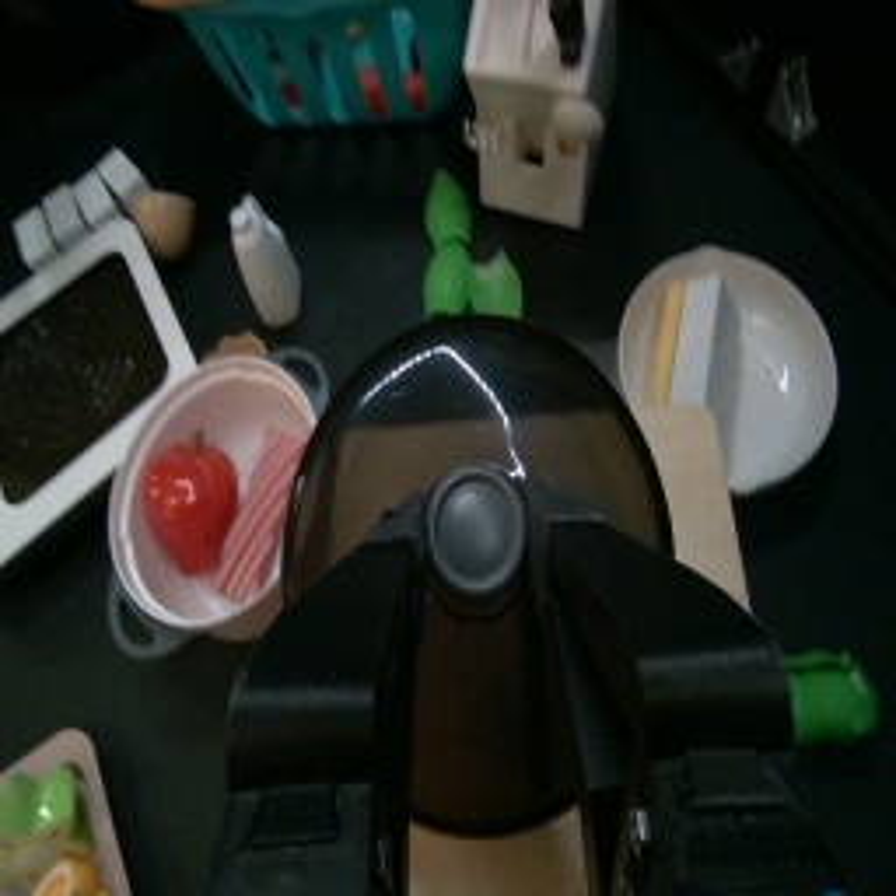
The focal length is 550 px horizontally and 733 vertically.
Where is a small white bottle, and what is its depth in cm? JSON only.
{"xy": [267, 267], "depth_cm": 34.9}
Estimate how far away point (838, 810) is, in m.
0.246
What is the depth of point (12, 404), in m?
0.349
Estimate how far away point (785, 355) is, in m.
0.325
